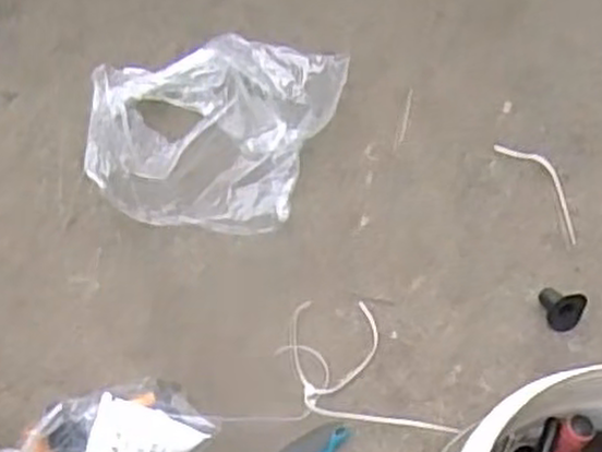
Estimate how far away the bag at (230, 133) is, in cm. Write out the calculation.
Edges: (89, 113), (335, 113)
Real size ~ 28.6 cm
Size in pixels = 335 - 89 = 246 px
Focal length ~ 830 px
Depth = focal length * real size / size in pixels = 830 * 28.6 / 246 = 96.5 cm
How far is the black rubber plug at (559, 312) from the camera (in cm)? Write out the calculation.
Edges: (538, 299), (587, 299)
Real size ~ 5.2 cm
Size in pixels = 587 - 538 = 49 px
Depth = focal length * real size / size in pixels = 830 * 5.2 / 49 = 88.1 cm
